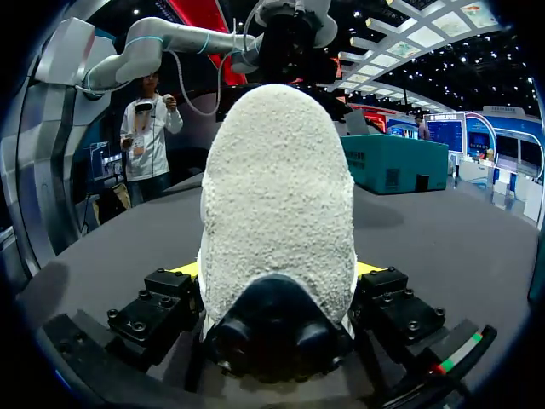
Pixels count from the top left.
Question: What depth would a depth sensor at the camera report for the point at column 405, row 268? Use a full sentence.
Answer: Seen from the camera, the point at column 405, row 268 lies at a depth of 0.131 meters.

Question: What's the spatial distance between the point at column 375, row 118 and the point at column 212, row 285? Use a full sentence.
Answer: The point at column 375, row 118 and the point at column 212, row 285 sit about 7.356 meters from each other.

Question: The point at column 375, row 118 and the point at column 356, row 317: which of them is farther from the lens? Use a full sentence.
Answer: Depth comparison of the point at column 375, row 118 and the point at column 356, row 317: the farther is the point at column 375, row 118.

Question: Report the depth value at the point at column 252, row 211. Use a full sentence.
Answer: Measured from the camera, the point at column 252, row 211 is 0.062 meters away.

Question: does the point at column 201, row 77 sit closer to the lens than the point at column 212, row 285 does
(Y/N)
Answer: N.

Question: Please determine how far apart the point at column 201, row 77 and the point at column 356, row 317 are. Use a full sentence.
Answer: The point at column 356, row 317 lies at a distance from the point at column 201, row 77 of about 4.653 meters.

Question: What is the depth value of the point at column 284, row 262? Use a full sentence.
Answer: Relative to the camera, the point at column 284, row 262 sits at a depth of 0.059 meters.

